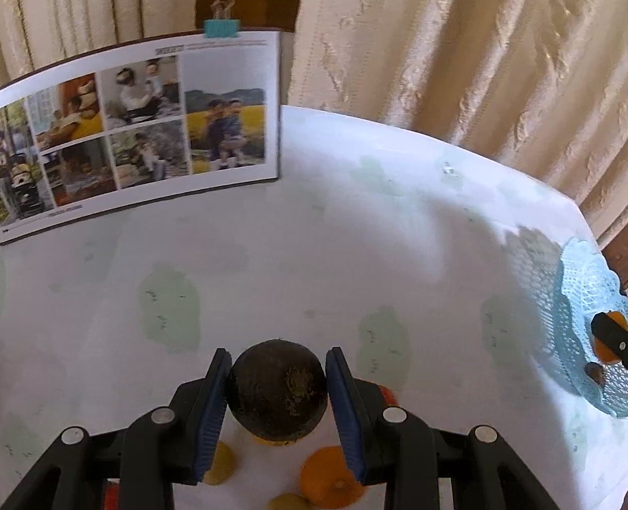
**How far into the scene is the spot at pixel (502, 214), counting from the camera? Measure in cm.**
34.9 centimetres

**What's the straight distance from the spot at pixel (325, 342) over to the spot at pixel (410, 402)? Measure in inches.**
3.0 inches

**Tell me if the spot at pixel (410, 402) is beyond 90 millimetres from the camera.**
yes

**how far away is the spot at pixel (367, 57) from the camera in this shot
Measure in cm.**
47.5 centimetres

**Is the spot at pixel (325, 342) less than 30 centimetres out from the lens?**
yes

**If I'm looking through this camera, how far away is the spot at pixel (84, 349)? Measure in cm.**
16.3 centimetres

